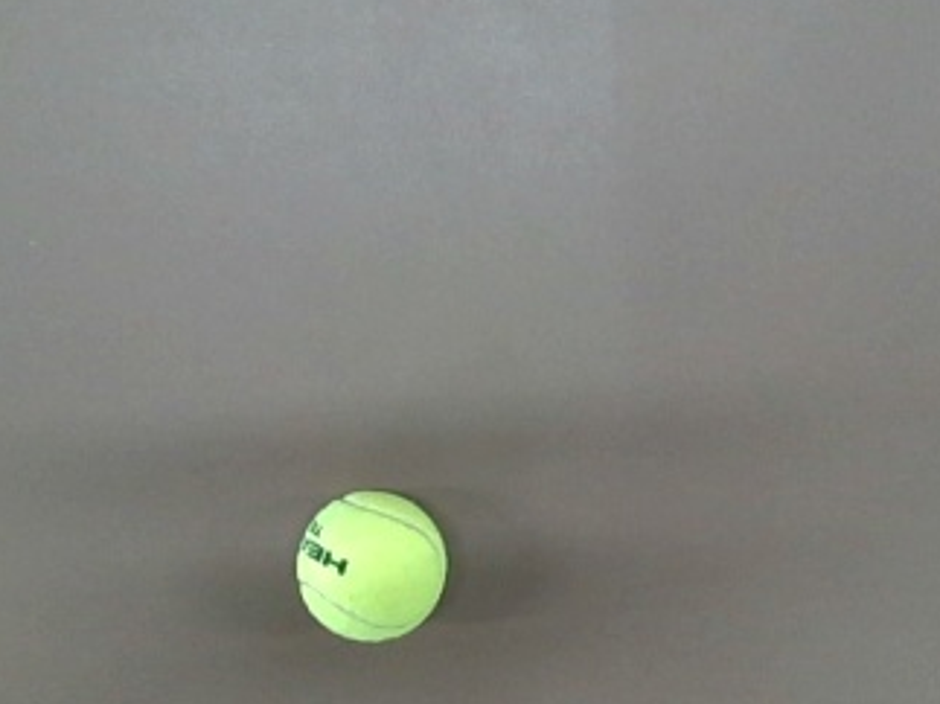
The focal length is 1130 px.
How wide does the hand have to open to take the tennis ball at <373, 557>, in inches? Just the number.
2.5
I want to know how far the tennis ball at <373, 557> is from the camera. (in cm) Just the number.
47.4
